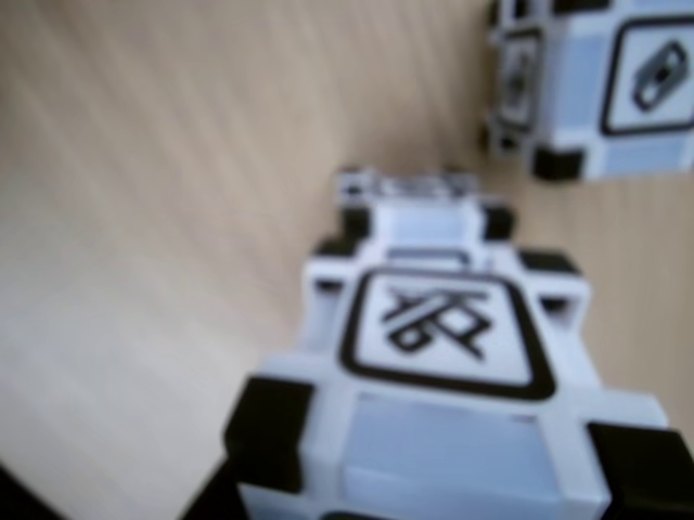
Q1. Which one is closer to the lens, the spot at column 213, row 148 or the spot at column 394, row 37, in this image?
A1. The spot at column 394, row 37.

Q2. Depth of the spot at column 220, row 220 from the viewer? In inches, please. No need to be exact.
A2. 6 inches.

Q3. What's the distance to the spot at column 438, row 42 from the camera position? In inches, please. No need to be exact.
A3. 5 inches.

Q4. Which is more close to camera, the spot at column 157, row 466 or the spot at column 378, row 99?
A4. The spot at column 378, row 99.

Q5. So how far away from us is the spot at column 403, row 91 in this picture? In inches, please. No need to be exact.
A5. 5 inches.

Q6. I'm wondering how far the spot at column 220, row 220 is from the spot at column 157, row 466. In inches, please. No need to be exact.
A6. 10 inches.

